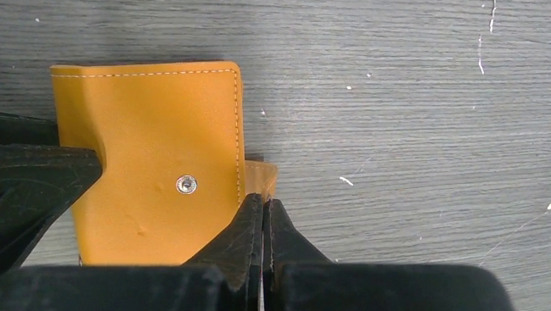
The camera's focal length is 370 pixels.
From the viewpoint of this shot, is pixel <357, 110> under 500mm away? True or false?
Answer:
True.
How far do you reckon pixel <278, 240> is from pixel <44, 137>?
Answer:
Just about 110mm.
Camera distance of pixel <373, 111>?
Answer:
It's about 192mm away.
For this image, determine the depth of pixel <424, 32>.
Answer:
Around 185mm.
How far is pixel <510, 138> located from pixel <373, 111>?
Answer:
My estimate is 97mm.
From the camera's point of view, is pixel <44, 137> more than 200mm away? True or false?
Answer:
False.
Along the viewing direction, how far away is pixel <510, 138>?
Answer:
Around 222mm.
